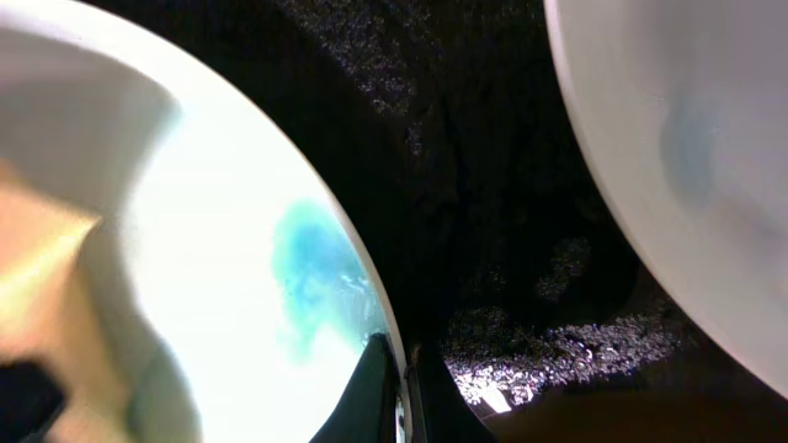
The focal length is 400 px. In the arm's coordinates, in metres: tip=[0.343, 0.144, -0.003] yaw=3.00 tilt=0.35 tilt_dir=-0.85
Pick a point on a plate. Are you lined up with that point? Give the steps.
Plate: pixel (185, 308)
Where the gripper would land: (389, 366)
Offset right in the image ≈ -0.059 m
Offset up in the image ≈ 0.007 m
Image right, in the arm's axes = (cos(yaw), sin(yaw)) = (cos(3.00), sin(3.00)) = (-0.990, 0.141)
Image up, in the arm's axes = (-sin(yaw), cos(yaw)) = (-0.141, -0.990)
Move = offset right · image right + offset up · image up = -0.059 · (-0.990, 0.141) + 0.007 · (-0.141, -0.990) = (0.057, -0.015) m
New position = tip + move = (0.343, 0.144) + (0.057, -0.015) = (0.400, 0.129) m
Distance to move = √(0.057² + (-0.015)²) = 0.059 m
Lined up (within 0.02 m)? 0.059 ≥ 0.02, so no
